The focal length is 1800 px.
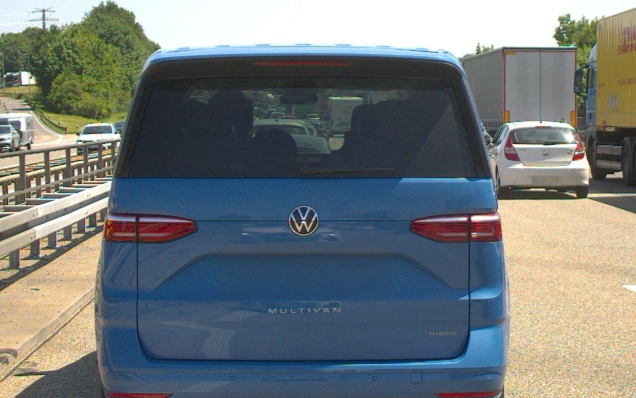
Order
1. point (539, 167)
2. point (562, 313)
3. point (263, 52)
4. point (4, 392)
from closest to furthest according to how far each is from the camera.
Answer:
point (263, 52), point (4, 392), point (562, 313), point (539, 167)

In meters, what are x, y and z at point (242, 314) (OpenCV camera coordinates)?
(-0.32, 0.49, 7.71)

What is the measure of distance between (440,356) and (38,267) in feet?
32.8

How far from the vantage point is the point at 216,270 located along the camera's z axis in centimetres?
780

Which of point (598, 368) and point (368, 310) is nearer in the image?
point (368, 310)

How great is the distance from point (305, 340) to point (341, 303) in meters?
0.22

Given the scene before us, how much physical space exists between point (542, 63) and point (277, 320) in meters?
55.2

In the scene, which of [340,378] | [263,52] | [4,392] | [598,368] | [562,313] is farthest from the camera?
[562,313]

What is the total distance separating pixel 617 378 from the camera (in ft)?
35.4

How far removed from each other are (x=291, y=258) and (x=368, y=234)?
0.34 metres

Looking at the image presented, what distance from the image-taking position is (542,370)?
11130mm

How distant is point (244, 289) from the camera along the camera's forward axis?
7.77 meters

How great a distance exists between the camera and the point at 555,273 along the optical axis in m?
18.0

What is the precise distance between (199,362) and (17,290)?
25.8 feet

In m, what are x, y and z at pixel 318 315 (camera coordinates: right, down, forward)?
(0.00, 0.49, 7.72)

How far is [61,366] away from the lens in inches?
443

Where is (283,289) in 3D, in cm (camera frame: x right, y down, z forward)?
(-15, 39, 788)

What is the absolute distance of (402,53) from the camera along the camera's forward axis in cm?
834

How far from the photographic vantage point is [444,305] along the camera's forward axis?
7773 millimetres

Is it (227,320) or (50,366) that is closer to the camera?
(227,320)

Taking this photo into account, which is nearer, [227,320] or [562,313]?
[227,320]

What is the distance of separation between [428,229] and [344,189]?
1.30ft

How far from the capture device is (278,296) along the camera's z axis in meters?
7.76
